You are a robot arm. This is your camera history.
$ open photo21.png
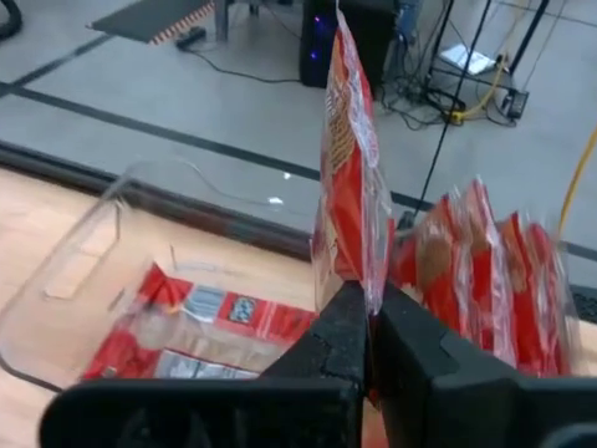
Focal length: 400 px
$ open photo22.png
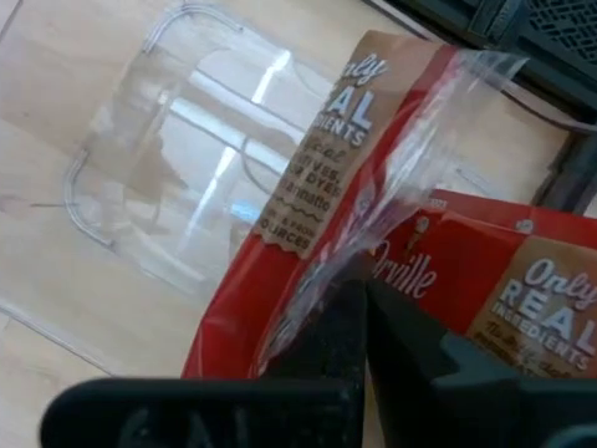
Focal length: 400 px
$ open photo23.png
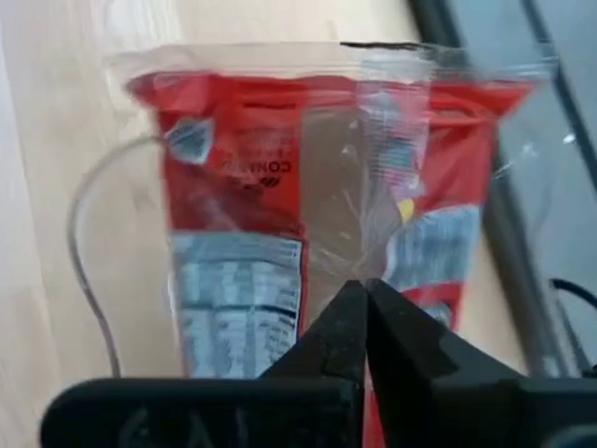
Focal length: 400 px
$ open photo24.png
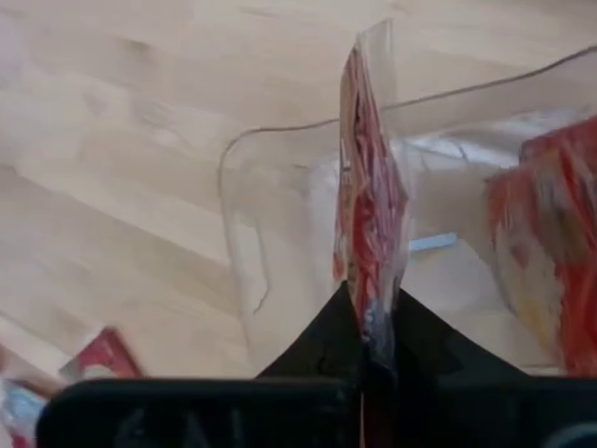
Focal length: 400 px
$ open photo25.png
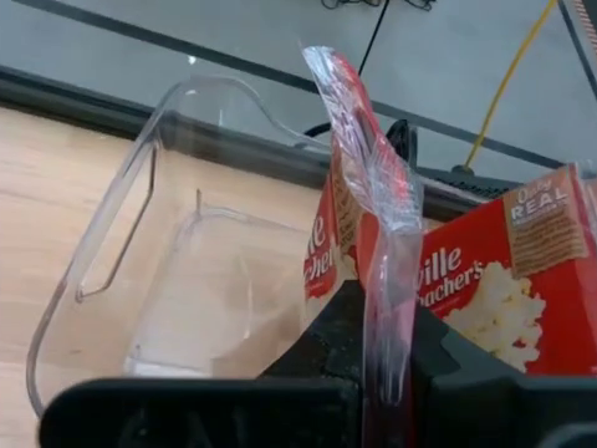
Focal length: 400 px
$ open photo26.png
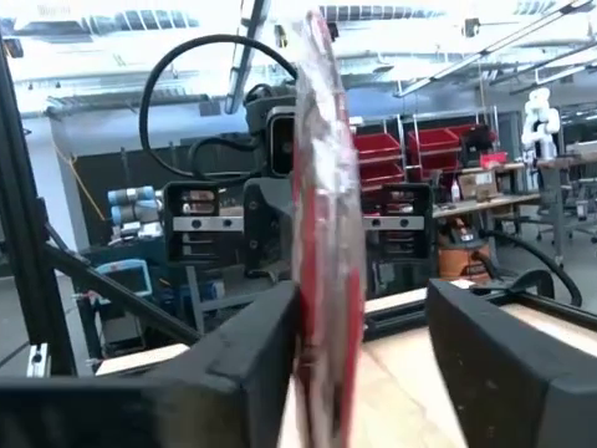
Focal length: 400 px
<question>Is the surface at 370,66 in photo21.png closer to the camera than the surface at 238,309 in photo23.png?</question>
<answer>no</answer>
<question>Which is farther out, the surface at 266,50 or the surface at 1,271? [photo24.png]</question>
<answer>surface at 1,271</answer>
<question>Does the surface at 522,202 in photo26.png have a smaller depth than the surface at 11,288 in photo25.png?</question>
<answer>no</answer>
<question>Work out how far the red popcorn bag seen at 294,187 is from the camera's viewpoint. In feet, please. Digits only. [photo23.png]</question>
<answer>0.4</answer>
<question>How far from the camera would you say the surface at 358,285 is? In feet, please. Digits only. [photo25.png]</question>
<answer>0.3</answer>
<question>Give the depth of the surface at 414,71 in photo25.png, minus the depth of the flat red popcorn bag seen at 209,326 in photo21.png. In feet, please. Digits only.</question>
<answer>5.3</answer>
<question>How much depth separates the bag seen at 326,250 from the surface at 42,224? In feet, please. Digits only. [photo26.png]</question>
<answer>1.4</answer>
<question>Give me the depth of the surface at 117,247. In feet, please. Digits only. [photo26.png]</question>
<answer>7.6</answer>
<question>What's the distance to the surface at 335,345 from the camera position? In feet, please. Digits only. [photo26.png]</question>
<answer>0.3</answer>
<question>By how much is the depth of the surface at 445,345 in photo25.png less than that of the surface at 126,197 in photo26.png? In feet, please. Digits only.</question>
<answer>7.7</answer>
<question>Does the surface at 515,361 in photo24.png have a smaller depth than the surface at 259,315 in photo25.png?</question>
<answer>no</answer>
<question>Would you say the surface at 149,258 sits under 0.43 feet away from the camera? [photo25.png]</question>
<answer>no</answer>
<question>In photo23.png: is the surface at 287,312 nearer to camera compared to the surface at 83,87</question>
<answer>yes</answer>
